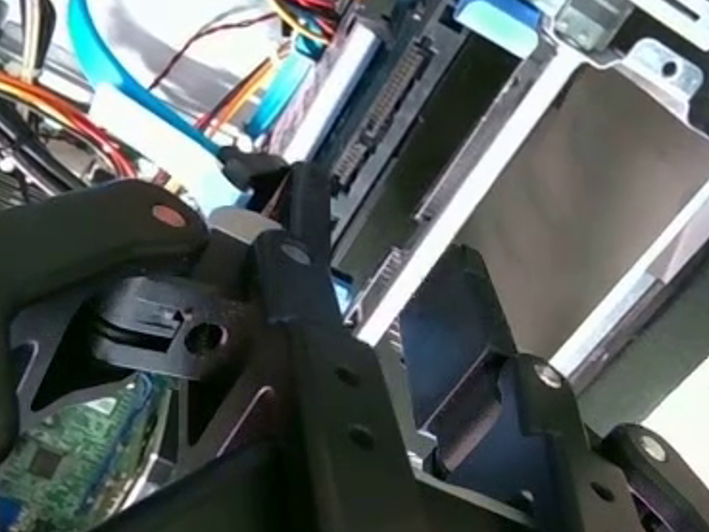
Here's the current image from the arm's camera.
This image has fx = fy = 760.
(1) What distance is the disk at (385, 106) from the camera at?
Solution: around 0.169 metres
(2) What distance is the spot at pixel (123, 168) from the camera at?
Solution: around 0.245 metres
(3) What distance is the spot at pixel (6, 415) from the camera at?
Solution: around 0.067 metres
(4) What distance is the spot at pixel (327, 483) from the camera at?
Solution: around 0.073 metres
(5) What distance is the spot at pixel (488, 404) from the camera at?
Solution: around 0.118 metres
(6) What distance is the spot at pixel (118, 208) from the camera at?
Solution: around 0.105 metres
